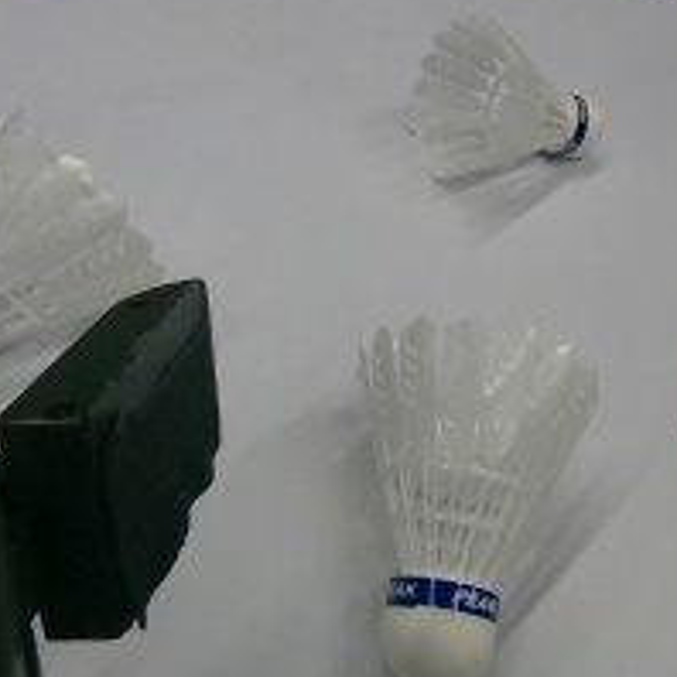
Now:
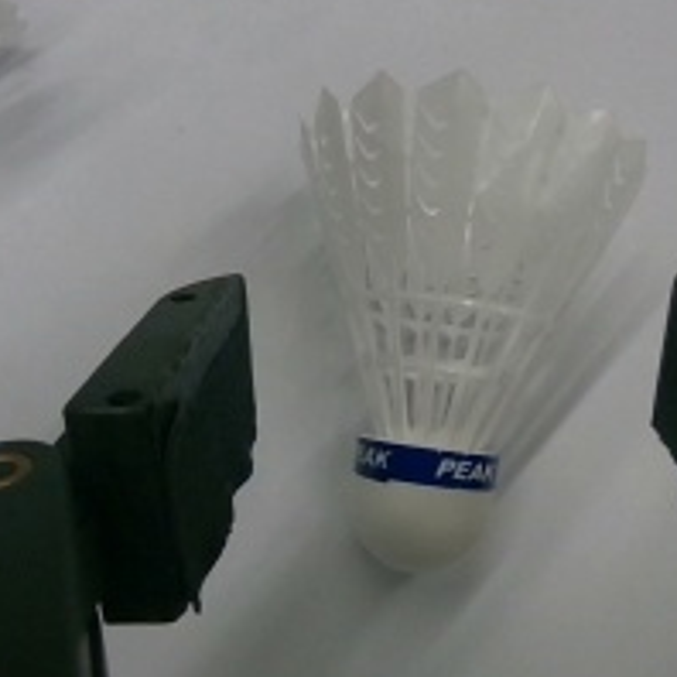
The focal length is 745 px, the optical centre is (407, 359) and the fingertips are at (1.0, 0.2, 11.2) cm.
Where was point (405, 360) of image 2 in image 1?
[430, 512]
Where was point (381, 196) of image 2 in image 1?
[418, 395]
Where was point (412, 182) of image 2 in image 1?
[440, 386]
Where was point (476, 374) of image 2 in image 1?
[483, 526]
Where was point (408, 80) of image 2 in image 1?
[439, 320]
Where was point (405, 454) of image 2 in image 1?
[429, 585]
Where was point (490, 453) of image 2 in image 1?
[494, 590]
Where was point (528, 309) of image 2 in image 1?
[520, 478]
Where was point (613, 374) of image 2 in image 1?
[588, 556]
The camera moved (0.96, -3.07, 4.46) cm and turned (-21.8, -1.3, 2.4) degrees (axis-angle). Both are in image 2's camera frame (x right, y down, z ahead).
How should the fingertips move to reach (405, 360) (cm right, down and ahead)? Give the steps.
Same point in image 1: (430, 512)
Lens distortion: small
With the camera's turn undone = (430, 512) rotated by (21.8, 1.3, -2.4) degrees = (447, 224)
Shift in y = 224 − 360 = -136 px
Pixels from centre = 224 − 359 = -135 px
Depth = (focal length × move down − pixels from centre × move ahead) ÷ shift = (745 × (-3.07) − (-135) × 4.46) ÷ (-136) = (-2287.15 − (-602.1)) ÷ (-136) = -1685.05 ÷ (-136) = 12.4 cm
Right of the camera = (x − centre x) × depth ÷ focal length = (405 − 407) × 12.4 ÷ 745 = 0.0 cm
Down from the camera = (y − centre y) × depth ÷ focal length = (360 − 359) × 12.4 ÷ 745 = 0.0 cm
Offset = (right, down, depth) − fingertips = (0.0, 0.0, 12.4) − (1.0, 0.2, 11.2) = (-1.0, -0.2, 1.2) cm
If I closed now, would that point be between the fingertips? maybe
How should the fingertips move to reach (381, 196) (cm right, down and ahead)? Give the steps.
Same point in image 1: (418, 395)
Lens distortion: small
With the camera's turn undone = (418, 395) rotated by (21.8, 1.3, -2.4) degrees = (432, 101)
Shift in y = 101 − 196 = -95 px
Pixels from centre = 101 − 359 = -258 px
Depth = (focal length × move down − pixels from centre × move ahead) ÷ shift = (745 × (-3.07) − (-258) × 4.46) ÷ (-95) = (-2287.15 − (-1150.68)) ÷ (-95) = -1136.47 ÷ (-95) = 12.0 cm
Right of the camera = (x − centre x) × depth ÷ focal length = (381 − 407) × 12.0 ÷ 745 = -0.4 cm
Down from the camera = (y − centre y) × depth ÷ focal length = (196 − 359) × 12.0 ÷ 745 = -2.6 cm
Offset = (right, down, depth) − fingertips = (-0.4, -2.6, 12.0) − (1.0, 0.2, 11.2) = (-1.4, -2.8, 0.8) cm
If I closed now, would that point be between the fingertips? no
